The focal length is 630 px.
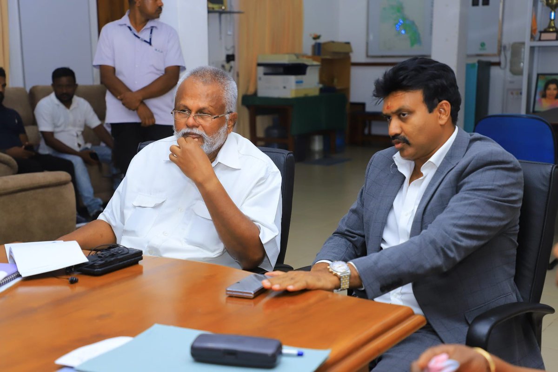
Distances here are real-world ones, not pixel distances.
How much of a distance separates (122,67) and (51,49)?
2.34 m

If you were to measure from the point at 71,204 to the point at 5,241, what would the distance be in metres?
0.40

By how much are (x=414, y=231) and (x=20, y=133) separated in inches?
162

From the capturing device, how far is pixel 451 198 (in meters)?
1.67

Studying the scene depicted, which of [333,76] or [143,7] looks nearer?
[143,7]

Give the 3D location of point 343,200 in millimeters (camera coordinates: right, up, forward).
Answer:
(599, -132, 5898)

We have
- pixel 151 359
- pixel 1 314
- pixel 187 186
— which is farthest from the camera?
pixel 187 186

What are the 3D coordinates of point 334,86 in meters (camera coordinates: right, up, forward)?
(0.82, 1.48, 9.45)

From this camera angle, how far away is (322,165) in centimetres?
793

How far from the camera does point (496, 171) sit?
1627mm

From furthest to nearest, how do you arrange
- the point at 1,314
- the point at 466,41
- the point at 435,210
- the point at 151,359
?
the point at 466,41, the point at 435,210, the point at 1,314, the point at 151,359

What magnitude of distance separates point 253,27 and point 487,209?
6858 millimetres

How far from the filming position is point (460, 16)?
6.70 meters

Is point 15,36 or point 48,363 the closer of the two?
point 48,363

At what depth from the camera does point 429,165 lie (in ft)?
5.88

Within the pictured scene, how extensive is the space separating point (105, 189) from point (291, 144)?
3001 mm

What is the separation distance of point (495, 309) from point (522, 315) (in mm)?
156

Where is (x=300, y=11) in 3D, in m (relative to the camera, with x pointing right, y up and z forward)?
(0.30, 2.46, 8.93)

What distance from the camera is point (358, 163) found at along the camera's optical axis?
26.4ft

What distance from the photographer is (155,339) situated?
1.09 meters

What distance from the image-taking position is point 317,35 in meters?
9.36

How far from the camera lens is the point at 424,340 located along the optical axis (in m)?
1.63

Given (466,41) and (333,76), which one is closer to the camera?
(466,41)
